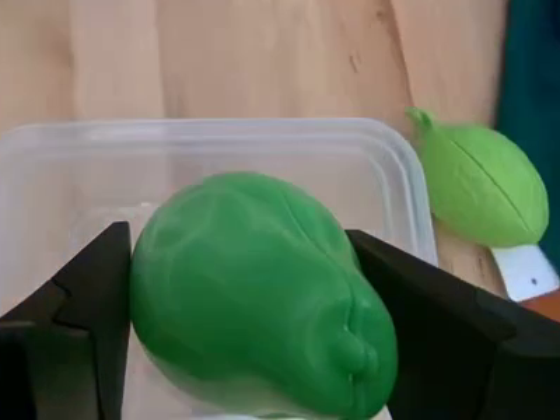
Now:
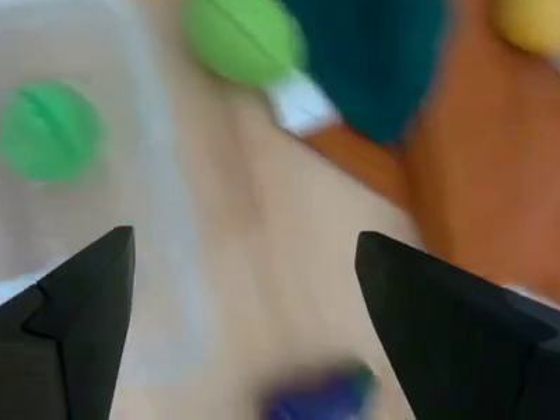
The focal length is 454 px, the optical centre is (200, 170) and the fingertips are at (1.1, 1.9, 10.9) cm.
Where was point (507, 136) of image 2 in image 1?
out of view
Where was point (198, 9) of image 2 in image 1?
[430, 147]
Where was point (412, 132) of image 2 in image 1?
out of view
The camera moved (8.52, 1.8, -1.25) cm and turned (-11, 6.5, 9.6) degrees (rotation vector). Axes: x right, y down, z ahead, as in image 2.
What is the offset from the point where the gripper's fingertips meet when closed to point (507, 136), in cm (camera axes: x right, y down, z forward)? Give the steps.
In image 1: out of view, so can't triangulate
Depth ≈ 28.2 cm
Right of the camera ≈ 19.3 cm
Down from the camera ≈ -2.2 cm
Offset = (right, down, depth) - fingertips = (19.3, -2.2, 28.2) - (1.1, 1.9, 10.9) = (18.2, -4.1, 17.3) cm
Would closing now pinch that exact spot? no
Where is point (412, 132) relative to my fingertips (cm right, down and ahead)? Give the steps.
In image 1: out of view, so can't triangulate
Depth ≈ 27.3 cm
Right of the camera = (x - centre x) × depth / focal length = (412 - 200) × 27.3 / 454 = 12.7 cm
Down from the camera = (y - centre y) × depth / focal length = (132 - 170) × 27.3 / 454 = -2.3 cm
Offset = (right, down, depth) - fingertips = (12.7, -2.3, 27.3) - (1.1, 1.9, 10.9) = (11.6, -4.2, 16.4) cm
Would closing now pinch that exact spot? no
